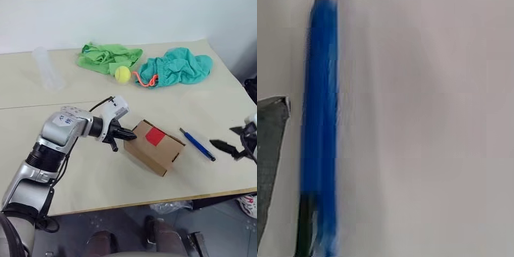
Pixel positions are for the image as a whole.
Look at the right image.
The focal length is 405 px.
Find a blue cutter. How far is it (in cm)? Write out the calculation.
Location: (320, 139)
Opposite edges: (301, 135), (336, 136)
Span in the image = sqrt((336 - 301)^2 + (136 - 135)^2) = 35 px
True span: about 1.4 cm
Depth = focal length * true span / span in the image = 405 * 1.4 / 35 = 16.2 cm
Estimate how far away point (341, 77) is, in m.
0.179
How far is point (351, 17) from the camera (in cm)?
19.2
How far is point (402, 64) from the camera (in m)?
0.185
